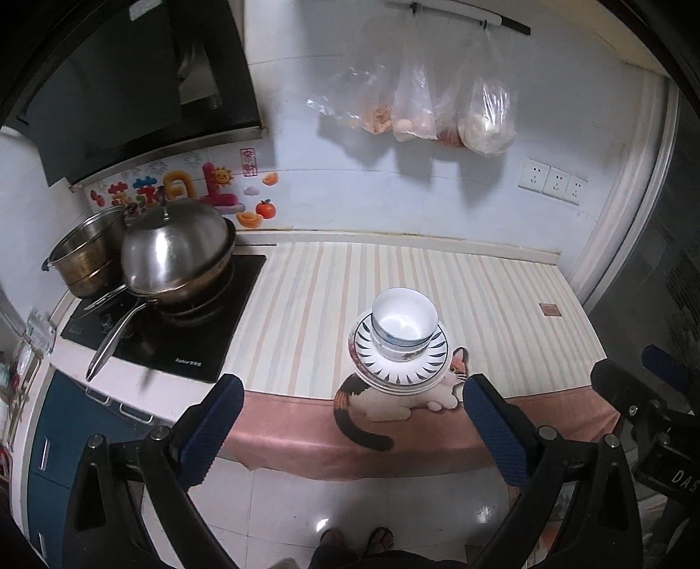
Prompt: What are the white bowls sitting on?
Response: The bowls are sitting on a stack of plates.

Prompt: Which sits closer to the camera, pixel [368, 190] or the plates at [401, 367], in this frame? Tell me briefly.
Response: The plates at [401, 367] is in front.

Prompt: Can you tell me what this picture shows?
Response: It shows a home kitchen seen from above, with cookware on a stove at the left and stacked dishes on a cloth-covered counter, while black gripper arms reach in from below.

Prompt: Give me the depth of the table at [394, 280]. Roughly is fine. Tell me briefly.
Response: Looks like 67 cm.

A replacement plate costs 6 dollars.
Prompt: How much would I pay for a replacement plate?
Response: 6 dollars

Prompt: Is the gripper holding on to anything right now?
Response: No, nothing

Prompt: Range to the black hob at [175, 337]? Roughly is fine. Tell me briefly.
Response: Looks like 53 cm.

